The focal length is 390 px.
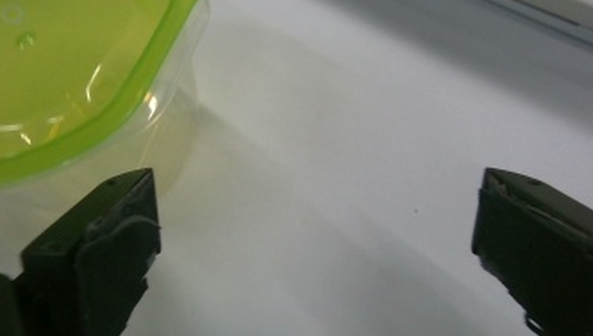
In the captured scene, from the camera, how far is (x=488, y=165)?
14.8cm

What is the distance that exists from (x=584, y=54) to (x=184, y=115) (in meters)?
0.173

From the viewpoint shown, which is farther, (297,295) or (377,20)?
(377,20)

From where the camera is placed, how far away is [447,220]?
14.0cm

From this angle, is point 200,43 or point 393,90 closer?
point 393,90

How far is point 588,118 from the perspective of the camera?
0.153m

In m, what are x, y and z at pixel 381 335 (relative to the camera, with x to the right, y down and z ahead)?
(0.027, 0.053, 0.125)

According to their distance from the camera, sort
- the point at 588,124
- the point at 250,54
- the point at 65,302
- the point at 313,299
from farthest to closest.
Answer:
the point at 250,54 → the point at 588,124 → the point at 313,299 → the point at 65,302

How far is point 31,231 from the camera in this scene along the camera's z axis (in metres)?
0.155

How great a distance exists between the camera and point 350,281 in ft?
0.437

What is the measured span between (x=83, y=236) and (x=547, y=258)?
0.084m

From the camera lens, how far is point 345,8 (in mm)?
193

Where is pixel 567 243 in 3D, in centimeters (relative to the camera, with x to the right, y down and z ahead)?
(4.7, 1.3, 6.9)

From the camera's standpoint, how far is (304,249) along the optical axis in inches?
5.49

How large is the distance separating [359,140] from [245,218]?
0.182ft

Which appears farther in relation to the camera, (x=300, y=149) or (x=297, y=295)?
(x=300, y=149)

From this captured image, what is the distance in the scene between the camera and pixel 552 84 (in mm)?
161

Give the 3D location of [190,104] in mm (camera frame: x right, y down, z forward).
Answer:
(-48, -29, 174)

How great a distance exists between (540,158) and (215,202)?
12.4 centimetres

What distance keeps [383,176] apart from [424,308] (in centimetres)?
4.9

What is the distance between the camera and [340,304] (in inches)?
5.12

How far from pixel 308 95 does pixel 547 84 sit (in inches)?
3.86

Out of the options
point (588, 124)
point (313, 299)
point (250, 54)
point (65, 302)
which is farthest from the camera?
point (250, 54)
